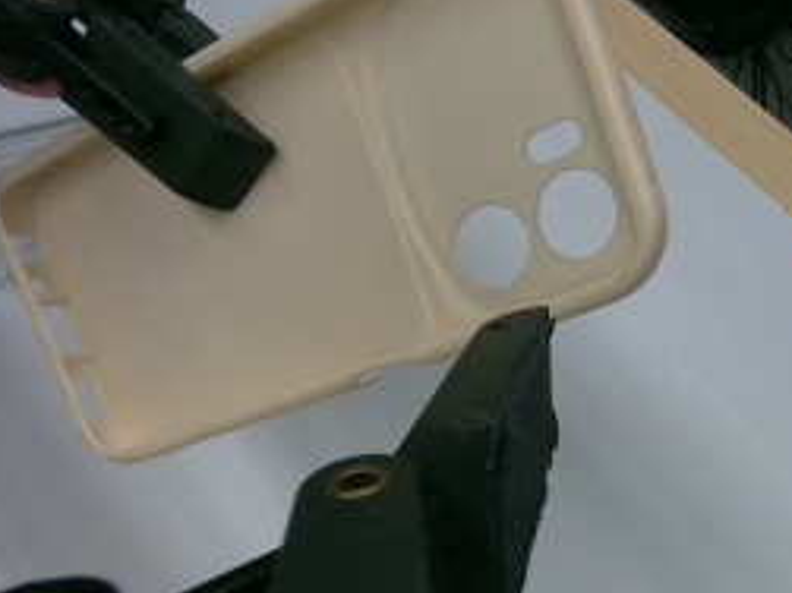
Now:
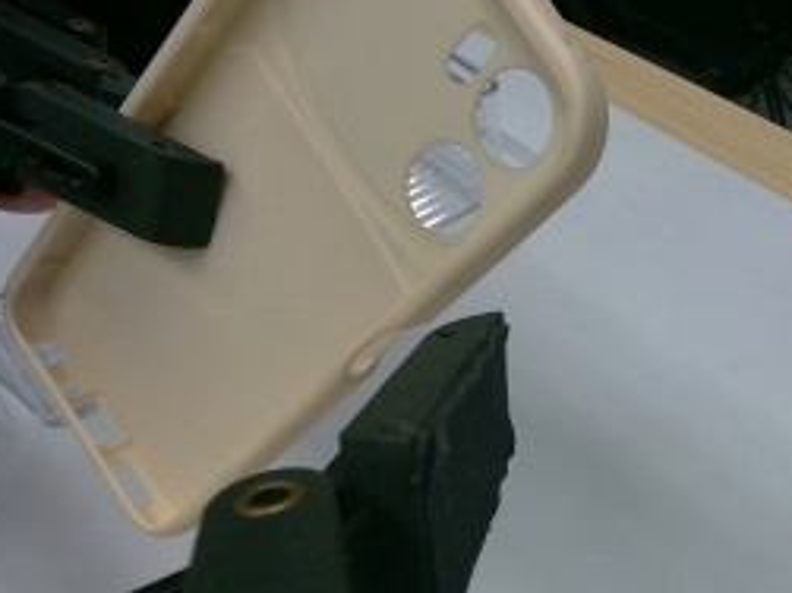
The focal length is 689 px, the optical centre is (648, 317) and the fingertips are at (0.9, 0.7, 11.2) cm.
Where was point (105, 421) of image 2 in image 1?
[71, 329]
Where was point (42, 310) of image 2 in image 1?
[27, 204]
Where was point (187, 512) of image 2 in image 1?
[146, 446]
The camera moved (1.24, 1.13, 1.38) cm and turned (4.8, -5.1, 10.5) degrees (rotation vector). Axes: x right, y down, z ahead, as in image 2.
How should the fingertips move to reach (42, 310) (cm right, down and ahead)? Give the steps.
Same point in image 1: (27, 204)
Lens distortion: small
Corrected for the turn = (27, 204) rotated by (-4.8, 5.1, -10.5) degrees = (128, 369)
Shift in x = 128 - 42 = 86 px
Pixels from centre = 128 - 648 = -520 px
Depth = (focal length * move right - pixels from centre * move ahead) / shift = (689 * 1.24 - (-520) * 1.38) / 86 = (854.36 - (-717.6)) / 86 = 1571.96 / 86 = 18.3 cm
Right of the camera: about -16.3 cm
Down from the camera: about -0.2 cm
Offset = (right, down, depth) - fingertips = (-16.3, -0.2, 18.3) - (0.9, 0.7, 11.2) = (-17.2, -0.9, 7.1) cm
Would the fingertips close on that exact spot? no
